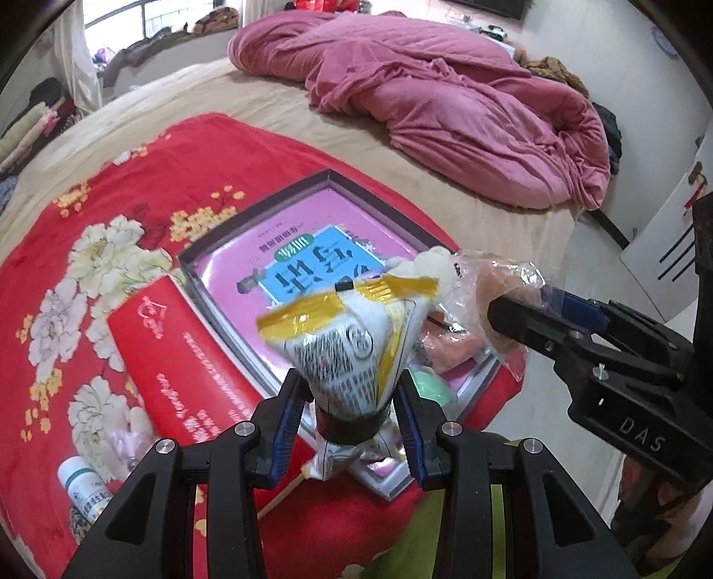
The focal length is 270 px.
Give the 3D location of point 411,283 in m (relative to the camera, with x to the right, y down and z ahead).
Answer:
(0.021, -0.008, 0.095)

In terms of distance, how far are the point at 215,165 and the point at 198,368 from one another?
375 mm

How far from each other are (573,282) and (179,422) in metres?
1.44

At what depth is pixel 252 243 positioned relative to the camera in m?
0.29

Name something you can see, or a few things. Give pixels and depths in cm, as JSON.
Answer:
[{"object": "white-yellow packet", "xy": [351, 338], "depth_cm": 8.3}]

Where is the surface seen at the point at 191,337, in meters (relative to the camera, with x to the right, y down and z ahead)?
(-0.104, 0.021, 0.157)

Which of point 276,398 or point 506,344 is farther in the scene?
point 506,344

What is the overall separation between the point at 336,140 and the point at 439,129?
0.19 meters

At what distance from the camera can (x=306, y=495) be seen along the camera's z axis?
17.9 cm

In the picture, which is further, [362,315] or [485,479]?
[362,315]

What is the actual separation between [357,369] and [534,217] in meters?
0.50

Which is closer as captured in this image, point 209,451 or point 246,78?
point 209,451

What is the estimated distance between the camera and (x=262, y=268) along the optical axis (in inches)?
11.06

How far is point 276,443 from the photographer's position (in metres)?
0.07

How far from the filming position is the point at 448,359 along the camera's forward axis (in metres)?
0.22

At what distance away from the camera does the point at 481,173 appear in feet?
1.21

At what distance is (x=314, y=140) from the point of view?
0.45m

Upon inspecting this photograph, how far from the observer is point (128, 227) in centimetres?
29.6
